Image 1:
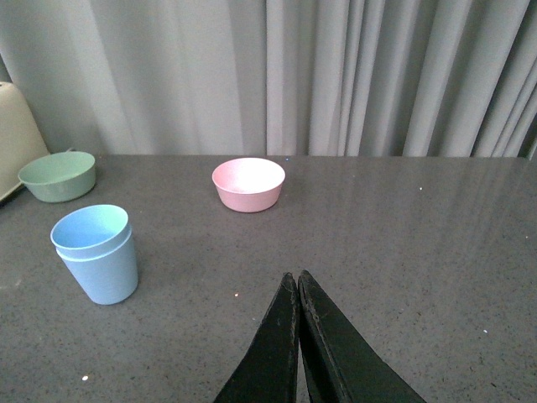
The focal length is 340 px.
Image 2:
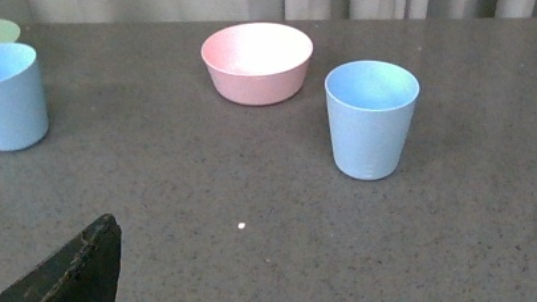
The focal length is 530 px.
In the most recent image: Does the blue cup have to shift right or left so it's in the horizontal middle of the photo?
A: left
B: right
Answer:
A
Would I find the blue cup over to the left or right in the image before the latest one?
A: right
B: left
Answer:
B
